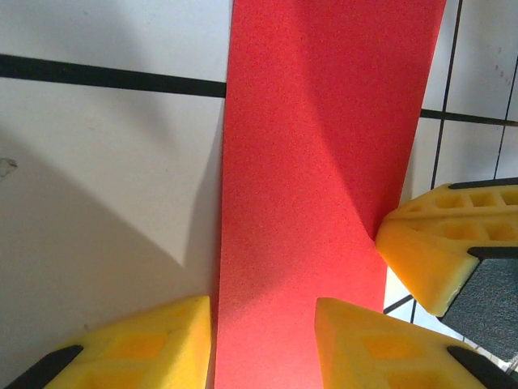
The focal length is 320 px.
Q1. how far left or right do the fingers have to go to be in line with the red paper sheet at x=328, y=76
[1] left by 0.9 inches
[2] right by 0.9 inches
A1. [2] right by 0.9 inches

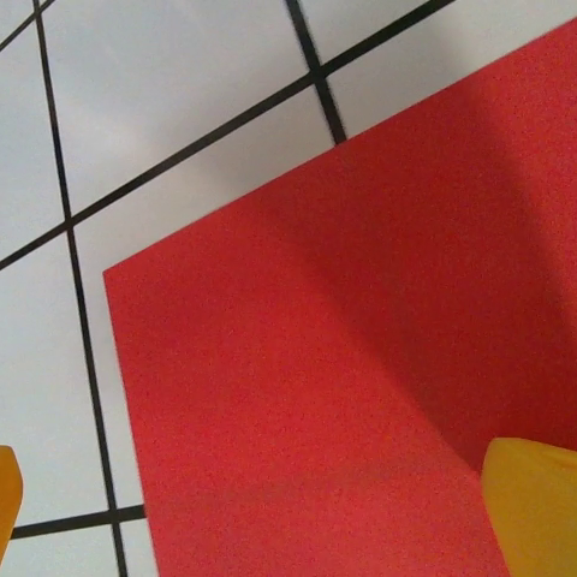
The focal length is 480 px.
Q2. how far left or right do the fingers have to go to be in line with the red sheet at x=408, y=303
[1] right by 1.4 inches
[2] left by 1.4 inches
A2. [1] right by 1.4 inches

